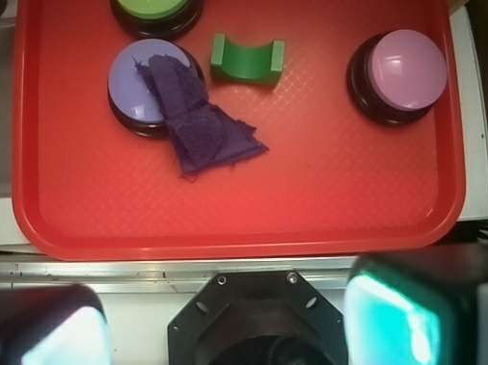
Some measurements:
Q1. Width across the pink button, please. I need it in cm. Number only.
A1. 6.8

Q2. What depth would a depth sensor at the camera report for the pink button, in cm? Number only.
A2. 25.6

Q3. What's the spatial distance between the pink button at (407, 68) and the green block at (251, 65), in cm? Number only.
A3. 13.1

